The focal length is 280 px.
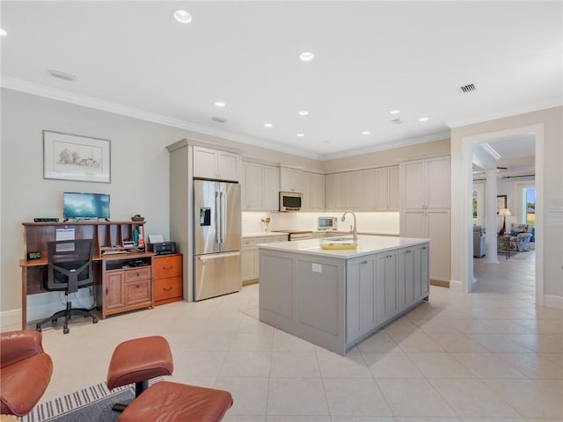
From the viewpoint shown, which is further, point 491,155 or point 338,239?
point 491,155

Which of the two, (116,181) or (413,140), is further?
(413,140)

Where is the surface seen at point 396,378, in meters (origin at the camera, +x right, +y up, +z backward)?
(0.95, -1.38, -2.28)

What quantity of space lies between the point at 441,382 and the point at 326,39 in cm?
308

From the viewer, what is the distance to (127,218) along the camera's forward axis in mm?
4203

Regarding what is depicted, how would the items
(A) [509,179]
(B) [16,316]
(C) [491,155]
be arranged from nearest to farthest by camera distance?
(B) [16,316] < (C) [491,155] < (A) [509,179]

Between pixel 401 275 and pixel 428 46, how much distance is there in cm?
257

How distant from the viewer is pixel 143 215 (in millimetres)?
4375

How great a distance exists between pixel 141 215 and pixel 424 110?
4685 millimetres

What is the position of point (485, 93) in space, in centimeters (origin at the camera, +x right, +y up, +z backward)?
(270, 156, -368)

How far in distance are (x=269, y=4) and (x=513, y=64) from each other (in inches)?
106

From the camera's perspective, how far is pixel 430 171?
17.3ft

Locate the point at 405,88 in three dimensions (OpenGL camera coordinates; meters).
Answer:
(1.57, 1.55, -3.49)

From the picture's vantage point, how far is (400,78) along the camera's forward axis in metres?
3.24

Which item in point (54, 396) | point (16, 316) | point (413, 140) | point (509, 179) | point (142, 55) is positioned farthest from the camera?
point (509, 179)

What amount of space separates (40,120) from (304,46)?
11.2ft

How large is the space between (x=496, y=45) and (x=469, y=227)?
10.2 ft

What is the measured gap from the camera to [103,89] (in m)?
3.54

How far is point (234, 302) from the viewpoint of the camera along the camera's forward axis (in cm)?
428

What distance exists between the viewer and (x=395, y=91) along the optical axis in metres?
3.60

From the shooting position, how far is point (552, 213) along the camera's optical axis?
156 inches

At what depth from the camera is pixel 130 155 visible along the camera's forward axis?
425 centimetres

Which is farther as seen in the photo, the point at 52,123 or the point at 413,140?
the point at 413,140
